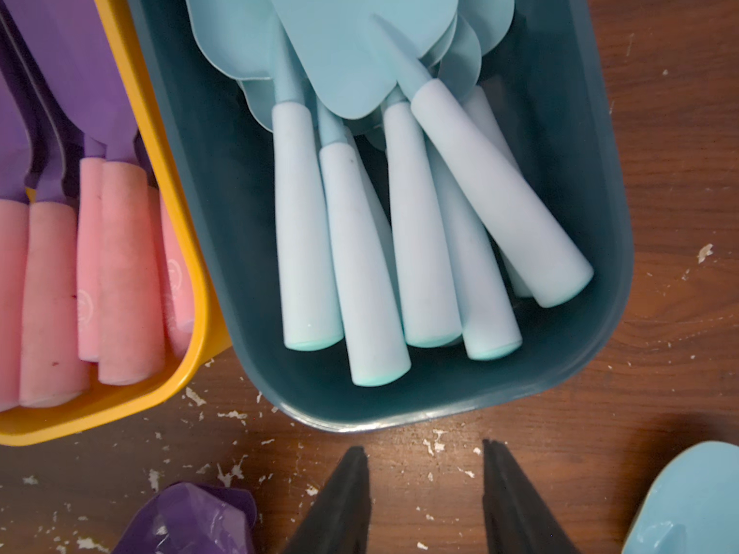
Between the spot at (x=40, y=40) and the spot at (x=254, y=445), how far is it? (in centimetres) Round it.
25 centimetres
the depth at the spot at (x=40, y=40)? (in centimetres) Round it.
20 centimetres
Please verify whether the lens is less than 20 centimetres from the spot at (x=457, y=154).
yes
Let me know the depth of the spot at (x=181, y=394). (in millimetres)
236 millimetres
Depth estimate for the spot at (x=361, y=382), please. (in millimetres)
145 millimetres
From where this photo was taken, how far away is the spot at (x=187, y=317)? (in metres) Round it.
0.18 metres
